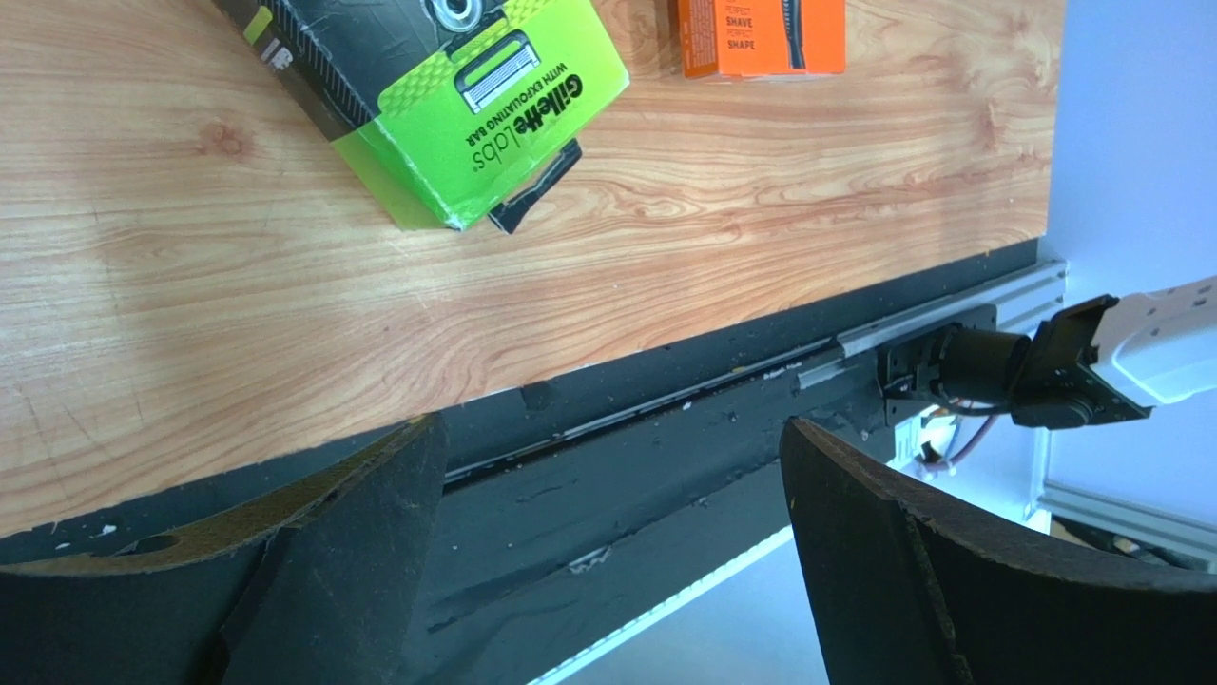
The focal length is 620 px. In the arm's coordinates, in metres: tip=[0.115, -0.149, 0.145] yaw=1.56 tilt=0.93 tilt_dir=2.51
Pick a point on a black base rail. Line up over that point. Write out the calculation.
Black base rail: pixel (601, 413)
Spot straight below the gripper: (411, 348)
Error right in the image ≈ 0.108 m
Error up in the image ≈ -0.048 m
Image right, in the arm's axes = (cos(yaw), sin(yaw)) = (cos(1.56), sin(1.56)) = (0.011, 1.000)
Image up, in the arm's axes = (-sin(yaw), cos(yaw)) = (-1.000, 0.011)
Move = error right · image right + error up · image up = 0.108 · (0.011, 1.000) + (-0.048) · (-1.000, 0.011) = (0.049, 0.107) m
Target = tip + move = (0.115, -0.149) + (0.049, 0.107) = (0.164, -0.042) m
Length of the move = √(0.049² + 0.107²) = 0.118 m
Lined up to begin with (within 0.02 m)? 0.118 ≥ 0.02, so no
